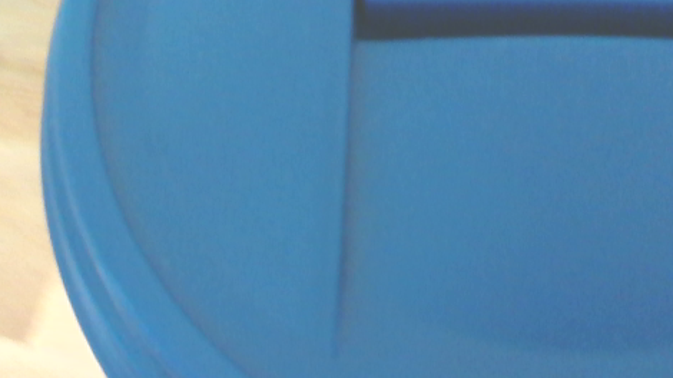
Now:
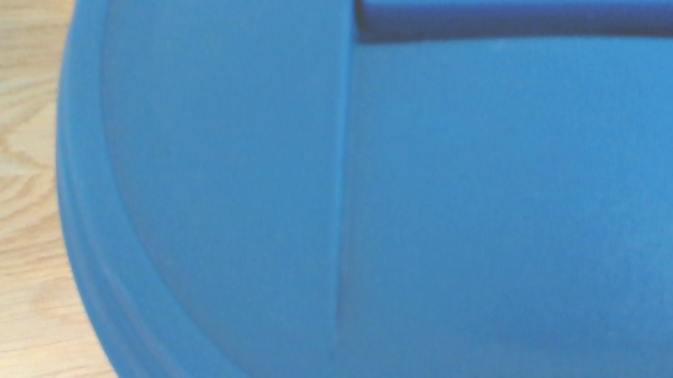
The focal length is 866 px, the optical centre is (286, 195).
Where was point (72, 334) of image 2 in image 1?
[31, 8]
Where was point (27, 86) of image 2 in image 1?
out of view
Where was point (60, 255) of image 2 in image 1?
out of view
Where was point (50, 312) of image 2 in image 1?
out of view
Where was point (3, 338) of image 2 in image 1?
out of view
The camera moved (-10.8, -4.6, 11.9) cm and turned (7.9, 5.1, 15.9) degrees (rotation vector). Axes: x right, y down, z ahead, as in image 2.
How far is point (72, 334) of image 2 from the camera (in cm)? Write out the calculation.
Match in image 1: (31, 8)
Lens distortion: small
Corrected for the turn = (31, 8) rotated by (-7.9, -5.1, -15.9) degrees = (-76, 213)
Disparity in x = -76 − 72 = -148 px
Pixels from centre = -76 − 286 = -362 px
Depth = (focal length × move right − pixels from centre × move ahead) / disparity = (866 × (-10.8) − (-362) × 11.9) / (-148) = (-9352.8 − (-4307.8)) / (-148) = -5045 / (-148) = 34.1 cm
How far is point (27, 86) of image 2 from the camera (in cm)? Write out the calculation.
Match in image 1: out of view, so can't triangulate
Depth by eye ≈ 39.6 cm
